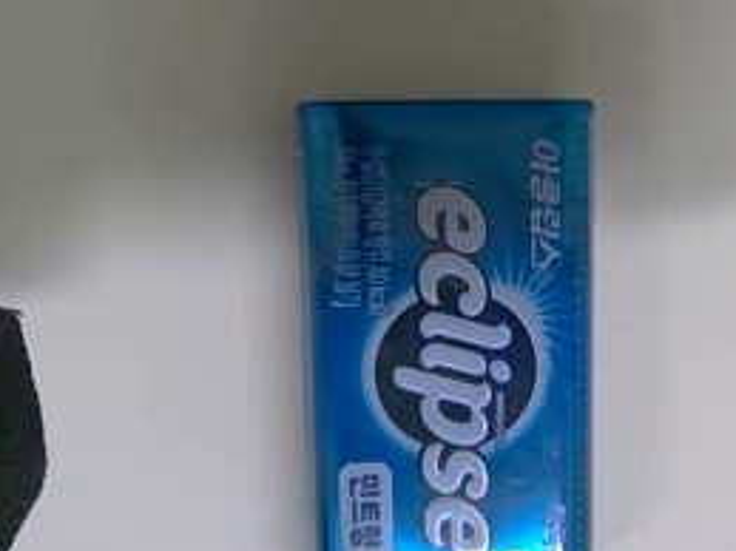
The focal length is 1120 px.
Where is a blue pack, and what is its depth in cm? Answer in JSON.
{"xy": [450, 211], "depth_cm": 15.3}
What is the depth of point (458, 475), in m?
0.158
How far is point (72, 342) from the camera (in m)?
0.166
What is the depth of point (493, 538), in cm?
15.9
